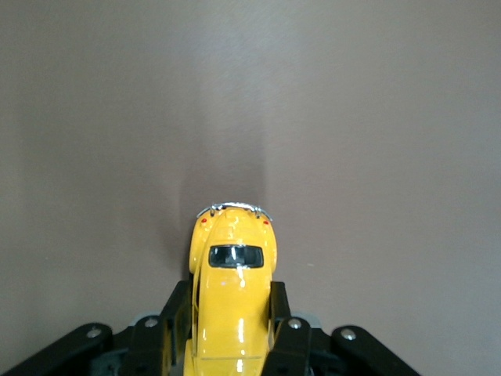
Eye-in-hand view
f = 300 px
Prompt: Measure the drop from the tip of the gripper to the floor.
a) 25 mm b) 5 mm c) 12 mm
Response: a

